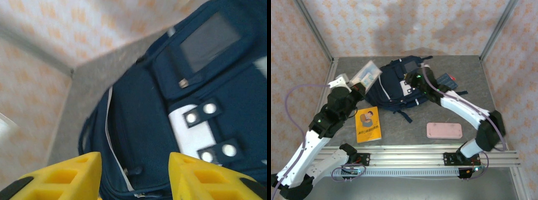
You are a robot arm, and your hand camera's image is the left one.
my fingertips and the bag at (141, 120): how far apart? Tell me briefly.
Distance from the claw tips to the bag at (141, 120) is estimated at 223 mm.
